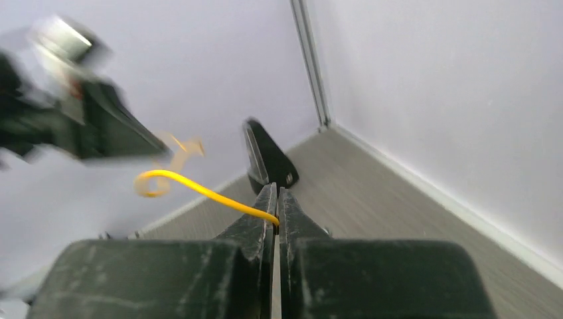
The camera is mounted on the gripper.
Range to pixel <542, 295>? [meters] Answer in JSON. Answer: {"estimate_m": 0.419}
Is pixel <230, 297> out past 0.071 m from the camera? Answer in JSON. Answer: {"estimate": false}
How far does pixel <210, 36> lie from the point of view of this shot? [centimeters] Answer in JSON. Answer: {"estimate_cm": 66.6}
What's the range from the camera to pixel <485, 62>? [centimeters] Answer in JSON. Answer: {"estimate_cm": 38.8}
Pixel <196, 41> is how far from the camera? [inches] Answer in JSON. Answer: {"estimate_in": 25.9}
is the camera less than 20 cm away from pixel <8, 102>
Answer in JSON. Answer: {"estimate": false}
